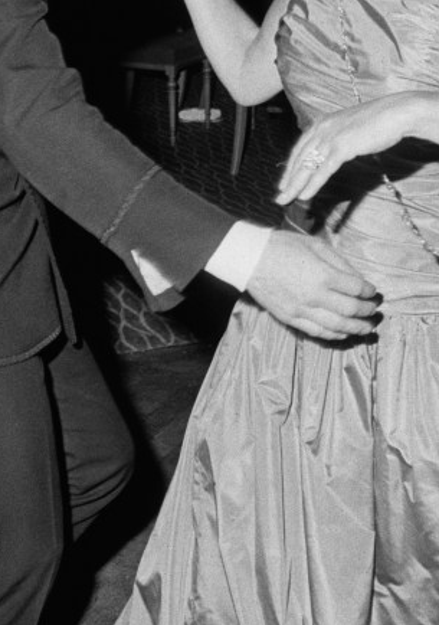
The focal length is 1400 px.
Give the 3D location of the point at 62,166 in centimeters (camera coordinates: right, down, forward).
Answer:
(-17, -16, 154)

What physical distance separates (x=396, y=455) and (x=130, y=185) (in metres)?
0.48

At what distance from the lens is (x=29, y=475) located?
5.87 feet

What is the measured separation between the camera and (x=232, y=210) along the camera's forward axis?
5195mm

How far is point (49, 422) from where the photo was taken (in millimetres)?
1830

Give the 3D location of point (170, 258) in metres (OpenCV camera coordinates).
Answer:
(-0.05, -0.06, 1.52)

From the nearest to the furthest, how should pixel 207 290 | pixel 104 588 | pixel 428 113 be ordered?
pixel 428 113, pixel 104 588, pixel 207 290

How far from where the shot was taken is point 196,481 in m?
1.84

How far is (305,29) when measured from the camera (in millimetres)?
1789

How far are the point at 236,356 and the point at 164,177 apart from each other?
382 millimetres

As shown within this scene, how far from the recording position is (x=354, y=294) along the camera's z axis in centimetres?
149

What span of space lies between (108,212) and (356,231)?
408 mm

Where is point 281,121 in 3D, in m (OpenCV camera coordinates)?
(0.30, -0.94, 6.87)

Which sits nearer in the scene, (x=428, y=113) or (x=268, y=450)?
(x=428, y=113)

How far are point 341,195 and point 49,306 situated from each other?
40 cm

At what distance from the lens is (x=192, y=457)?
186 centimetres

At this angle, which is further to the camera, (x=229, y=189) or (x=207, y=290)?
(x=229, y=189)

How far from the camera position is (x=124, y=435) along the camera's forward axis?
204cm

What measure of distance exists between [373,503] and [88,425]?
1.51ft

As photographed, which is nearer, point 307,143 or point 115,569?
point 307,143

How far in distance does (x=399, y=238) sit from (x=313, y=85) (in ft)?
0.74

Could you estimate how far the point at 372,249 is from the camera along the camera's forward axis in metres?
1.80

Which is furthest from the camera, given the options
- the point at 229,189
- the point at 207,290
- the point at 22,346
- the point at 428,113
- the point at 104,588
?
the point at 229,189
